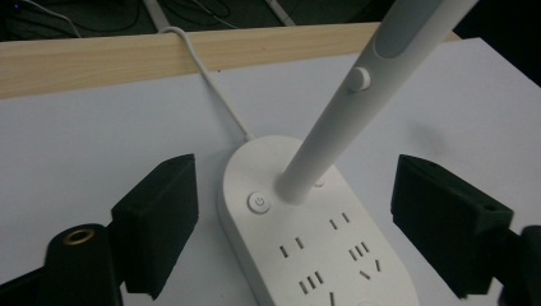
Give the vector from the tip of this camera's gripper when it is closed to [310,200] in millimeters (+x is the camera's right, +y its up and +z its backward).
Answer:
(20, -28, -90)

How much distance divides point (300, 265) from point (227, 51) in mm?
278

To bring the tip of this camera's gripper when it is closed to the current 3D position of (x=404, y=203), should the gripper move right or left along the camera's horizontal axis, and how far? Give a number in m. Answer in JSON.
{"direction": "right", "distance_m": 0.035}

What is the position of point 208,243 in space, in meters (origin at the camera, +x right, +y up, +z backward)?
(-0.044, -0.064, -0.198)

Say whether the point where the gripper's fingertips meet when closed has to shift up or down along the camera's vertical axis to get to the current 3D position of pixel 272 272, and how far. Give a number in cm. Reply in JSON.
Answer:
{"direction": "down", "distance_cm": 6.5}

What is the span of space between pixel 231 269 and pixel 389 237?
0.142 metres

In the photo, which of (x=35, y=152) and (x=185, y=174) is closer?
(x=185, y=174)

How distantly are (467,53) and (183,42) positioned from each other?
19.72 inches

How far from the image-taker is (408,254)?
0.786 ft

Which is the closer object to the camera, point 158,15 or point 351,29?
point 351,29

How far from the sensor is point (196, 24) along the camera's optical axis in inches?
58.43

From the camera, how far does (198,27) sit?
1482mm

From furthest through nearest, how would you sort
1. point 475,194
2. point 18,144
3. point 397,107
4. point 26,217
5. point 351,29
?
1. point 351,29
2. point 397,107
3. point 18,144
4. point 26,217
5. point 475,194

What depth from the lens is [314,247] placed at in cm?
18.4

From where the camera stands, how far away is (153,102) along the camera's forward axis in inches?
9.83

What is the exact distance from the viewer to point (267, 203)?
19.0cm

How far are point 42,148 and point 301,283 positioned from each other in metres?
0.206

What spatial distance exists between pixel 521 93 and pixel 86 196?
646 mm

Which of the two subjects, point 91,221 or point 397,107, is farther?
point 397,107

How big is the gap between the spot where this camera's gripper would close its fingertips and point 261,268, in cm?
8.4

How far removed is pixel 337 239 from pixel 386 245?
0.039 meters

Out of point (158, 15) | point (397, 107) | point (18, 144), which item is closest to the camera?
point (18, 144)

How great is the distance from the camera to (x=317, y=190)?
21.0cm

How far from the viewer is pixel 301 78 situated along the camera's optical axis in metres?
0.330

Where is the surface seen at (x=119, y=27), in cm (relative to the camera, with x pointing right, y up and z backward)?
(-70.4, 58.7, -127.9)

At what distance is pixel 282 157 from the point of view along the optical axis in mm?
218

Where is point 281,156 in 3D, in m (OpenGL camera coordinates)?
(0.008, -0.002, -0.219)
